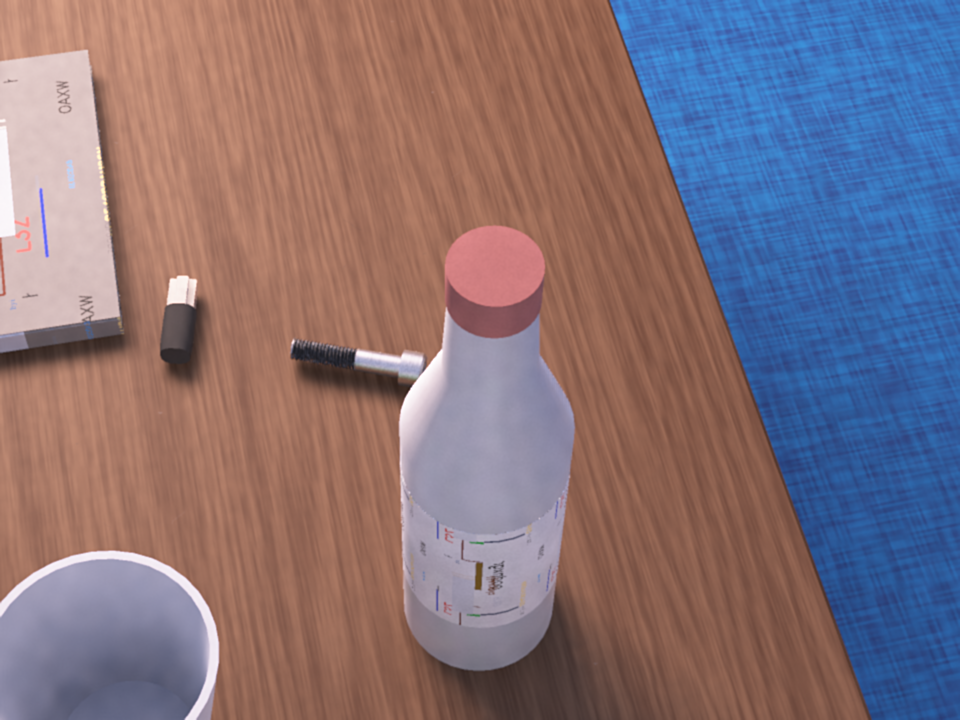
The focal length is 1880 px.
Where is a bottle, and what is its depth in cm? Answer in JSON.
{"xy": [485, 463], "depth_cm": 61.5}
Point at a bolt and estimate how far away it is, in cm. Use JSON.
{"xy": [362, 360], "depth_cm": 80.5}
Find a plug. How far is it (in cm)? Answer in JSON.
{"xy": [179, 321], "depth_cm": 81.2}
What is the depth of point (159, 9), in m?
0.929
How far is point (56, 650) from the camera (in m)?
0.696
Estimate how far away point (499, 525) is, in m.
0.639
